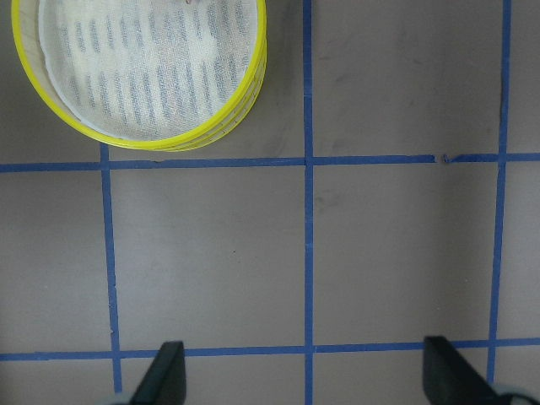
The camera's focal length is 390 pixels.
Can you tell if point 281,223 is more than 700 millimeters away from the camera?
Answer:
No
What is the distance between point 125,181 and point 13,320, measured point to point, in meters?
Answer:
0.229 meters
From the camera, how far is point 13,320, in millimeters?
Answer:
487 millimeters
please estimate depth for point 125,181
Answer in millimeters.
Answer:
470 millimeters
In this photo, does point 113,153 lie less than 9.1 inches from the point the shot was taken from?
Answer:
No
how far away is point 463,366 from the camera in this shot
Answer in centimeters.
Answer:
12.0 centimeters
